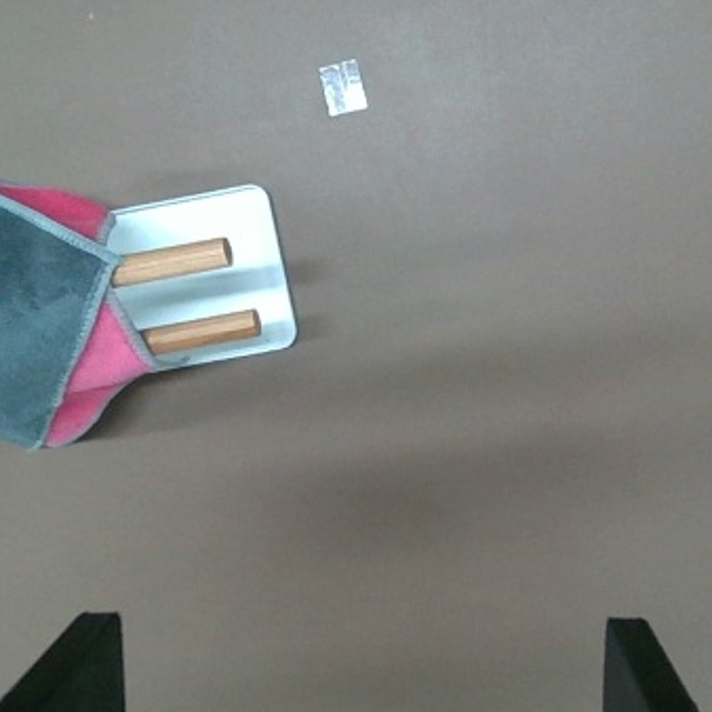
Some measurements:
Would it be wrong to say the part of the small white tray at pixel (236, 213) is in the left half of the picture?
No
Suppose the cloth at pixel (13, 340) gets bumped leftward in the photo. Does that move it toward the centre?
No
